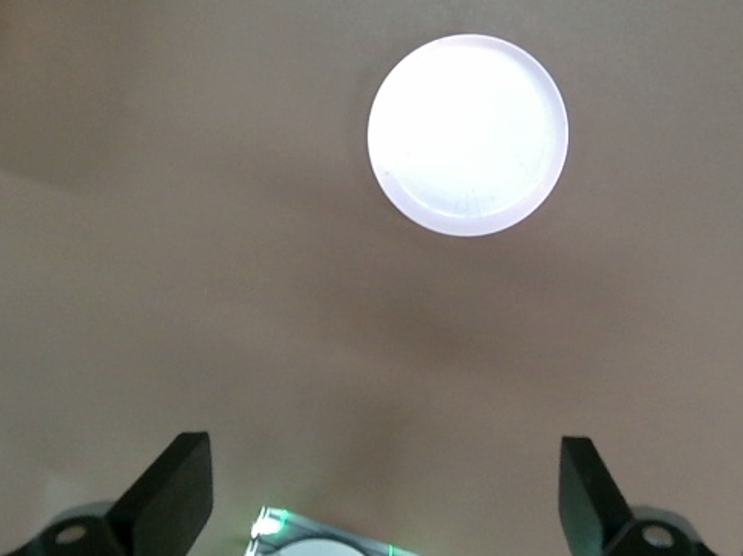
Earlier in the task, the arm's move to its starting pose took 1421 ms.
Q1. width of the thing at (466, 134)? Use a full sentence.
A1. Side to side, the width of the thing at (466, 134) is about 0.186 m.

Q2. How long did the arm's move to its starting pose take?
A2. The move to the starting pose took 1421 ms.

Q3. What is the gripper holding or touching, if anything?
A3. The gripper does not appear to be holding or touching anything.

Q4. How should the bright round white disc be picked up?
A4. Gently, by its rim

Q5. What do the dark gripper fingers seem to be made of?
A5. Probably hard plastic

